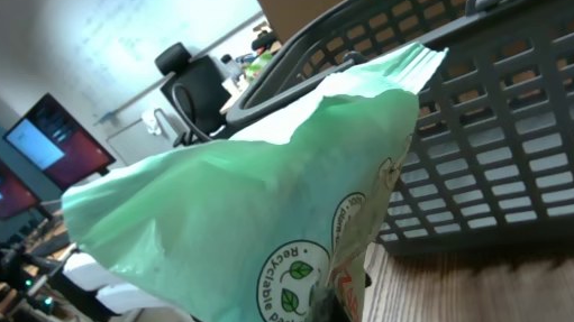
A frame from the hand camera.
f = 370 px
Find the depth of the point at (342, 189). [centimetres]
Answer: Its depth is about 8.0 centimetres.
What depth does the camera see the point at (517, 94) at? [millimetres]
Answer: About 272 millimetres.
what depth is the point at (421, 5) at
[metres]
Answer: 0.482 metres.
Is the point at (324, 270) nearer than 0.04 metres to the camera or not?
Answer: no
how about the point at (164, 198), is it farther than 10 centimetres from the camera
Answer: no
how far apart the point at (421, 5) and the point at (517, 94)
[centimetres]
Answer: Approximately 26.2 centimetres.
